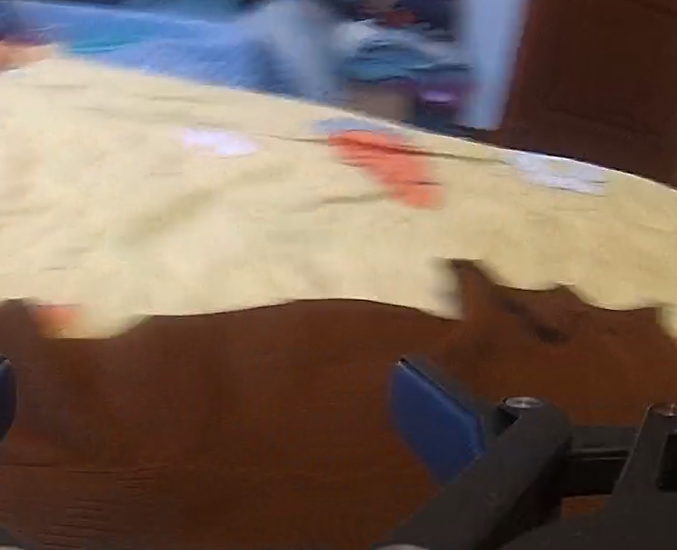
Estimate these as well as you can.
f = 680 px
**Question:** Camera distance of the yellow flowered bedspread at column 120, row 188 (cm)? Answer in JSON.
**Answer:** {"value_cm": 43.9}

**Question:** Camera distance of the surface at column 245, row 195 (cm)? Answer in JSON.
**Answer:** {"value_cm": 46.6}

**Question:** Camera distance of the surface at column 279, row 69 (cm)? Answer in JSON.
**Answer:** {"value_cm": 95.9}

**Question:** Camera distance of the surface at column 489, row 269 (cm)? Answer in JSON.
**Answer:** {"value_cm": 45.0}

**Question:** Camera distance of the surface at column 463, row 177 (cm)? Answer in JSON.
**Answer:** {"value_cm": 59.0}

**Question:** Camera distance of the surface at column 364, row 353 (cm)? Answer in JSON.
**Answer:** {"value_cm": 32.8}

